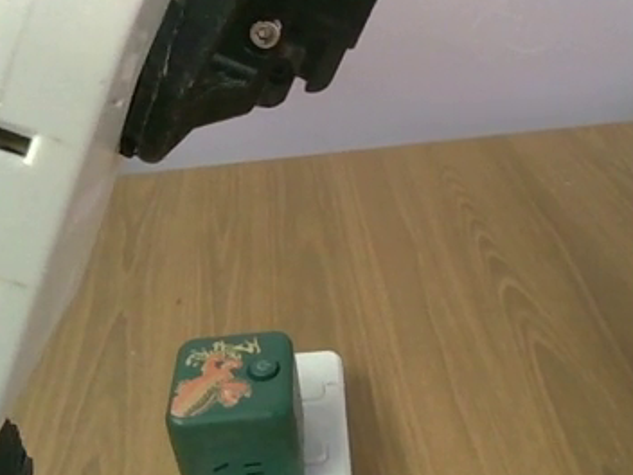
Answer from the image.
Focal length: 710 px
Estimate, in the real 3D scene, the distance from the spot at pixel (371,299) to the spot at pixel (292,465). roughly 0.192 meters
distance from camera to the spot at pixel (414,371)? The spot at pixel (414,371) sits about 0.446 meters away.
Judging from the image, how far is the spot at pixel (74,344) from the spot at pixel (162,438)? That's roughly 0.112 meters.
Distance of the spot at pixel (74,344) from the lens? The camera is 0.489 meters from the spot at pixel (74,344).
Which is the far one, the spot at pixel (20,331) or the spot at pixel (276,337)? It would be the spot at pixel (276,337).
For this image, determine the depth of the spot at pixel (292,465). Maybe 0.332 meters.
